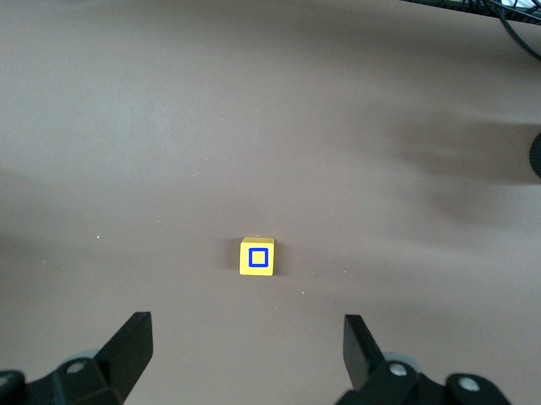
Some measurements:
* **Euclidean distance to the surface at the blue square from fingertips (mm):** 324
